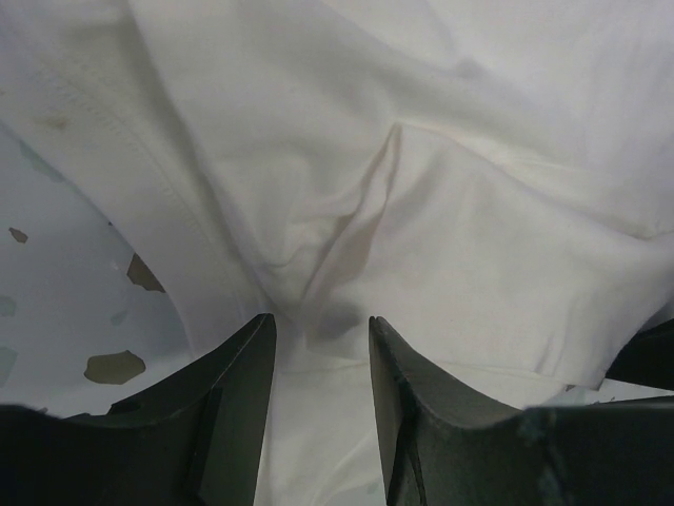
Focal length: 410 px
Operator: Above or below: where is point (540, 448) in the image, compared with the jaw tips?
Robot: Below.
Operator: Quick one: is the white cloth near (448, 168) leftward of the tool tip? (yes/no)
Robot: No.
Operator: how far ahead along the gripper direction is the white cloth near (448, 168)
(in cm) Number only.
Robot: 5.3
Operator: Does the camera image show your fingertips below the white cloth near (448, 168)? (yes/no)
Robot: Yes.
